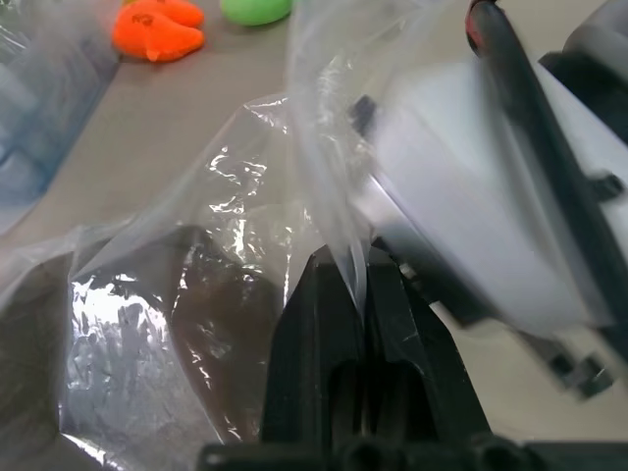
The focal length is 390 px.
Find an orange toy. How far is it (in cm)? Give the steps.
Pixel: (151, 29)
Endpoints: (114, 30), (199, 30)
Span in the image = 199 − 114 = 85 px
Physical span ≈ 9.1 cm
Depth = focal length × physical span / span in the image = 390 × 9.1 / 85 = 41.8 cm
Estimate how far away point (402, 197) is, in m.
0.07
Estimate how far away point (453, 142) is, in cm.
6.9
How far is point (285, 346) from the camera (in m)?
0.06
